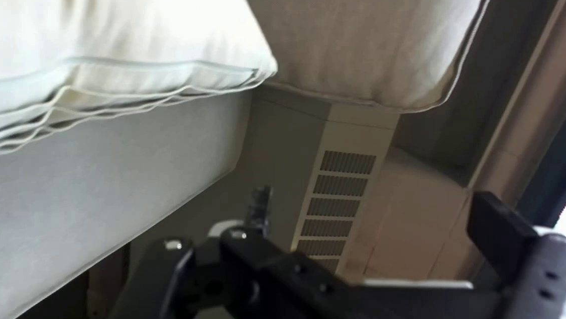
Between the back cushion near (368, 46) and pixel (187, 231), which is at greater depth?
Answer: pixel (187, 231)
Tell me the distance from the viewpoint to pixel (333, 89). [mm]
Answer: about 411 mm
In the actual world, pixel (80, 246) is how far from pixel (399, 77)? [mm]
Answer: about 370 mm
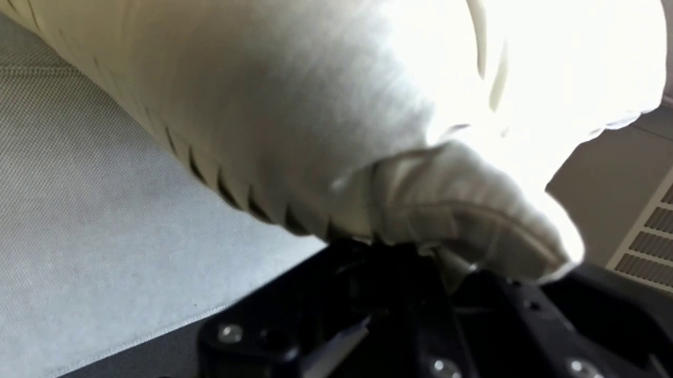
Between pixel (426, 364) and pixel (41, 54), which is at greater depth?
Answer: pixel (41, 54)
Tell me the distance from the viewpoint to pixel (519, 279). [mm]
Answer: about 89 mm
In the actual world, pixel (241, 323) is how far from pixel (41, 54)? [mm]
Answer: about 199 mm
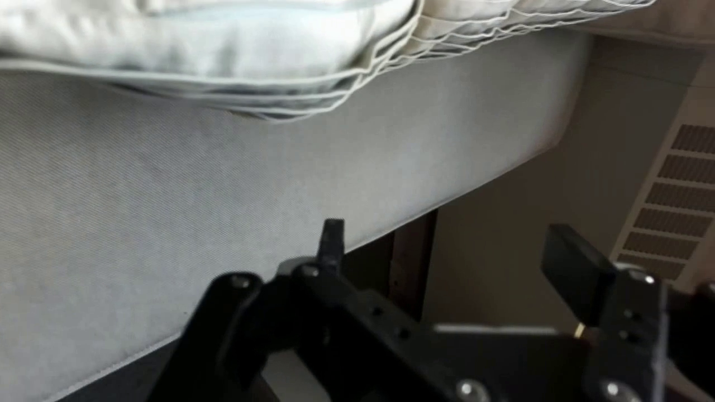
Between pixel (509, 48) and the gray sofa armrest near (167, 183), which is at greater depth?
Answer: pixel (509, 48)
Tell me the distance from the viewpoint to pixel (519, 261). [mm]
Answer: about 861 mm
In the actual world, the gray sofa armrest near (167, 183) is how far from pixel (230, 218)? [mm]
Answer: about 59 mm
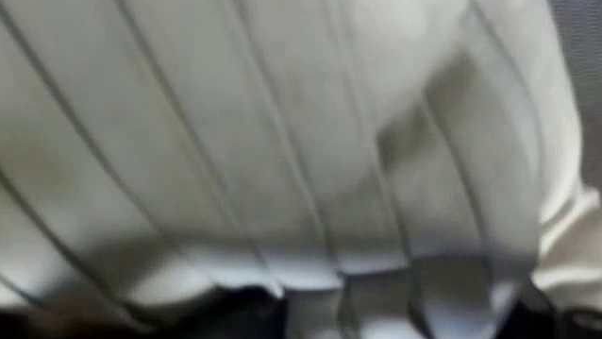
Between pixel (478, 56) and pixel (587, 49), which is at greater depth?
Answer: pixel (587, 49)
Tell me the distance from the viewpoint to the ribbed pillow near (173, 64). [mm]
Answer: about 107 mm
In the actual world, the ribbed pillow near (173, 64) is how far from pixel (587, 49)? [mm]
Answer: about 192 mm
